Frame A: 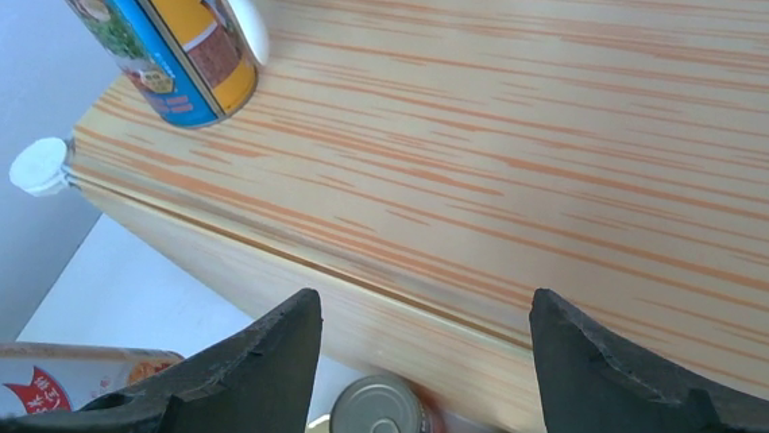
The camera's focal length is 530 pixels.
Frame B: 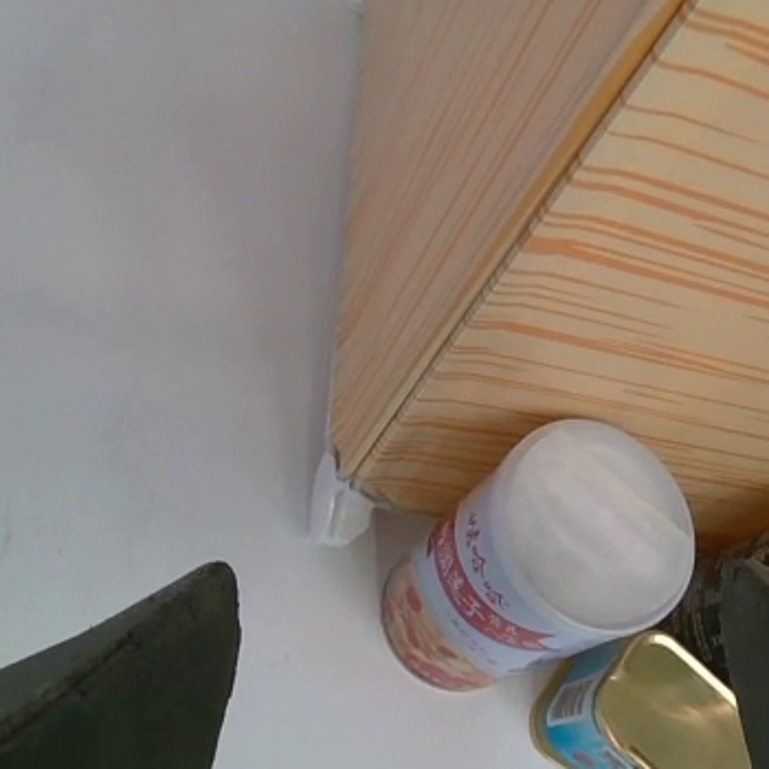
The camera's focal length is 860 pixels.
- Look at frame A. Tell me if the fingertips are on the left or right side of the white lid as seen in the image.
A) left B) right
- B)
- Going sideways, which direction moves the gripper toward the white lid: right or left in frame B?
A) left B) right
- B)
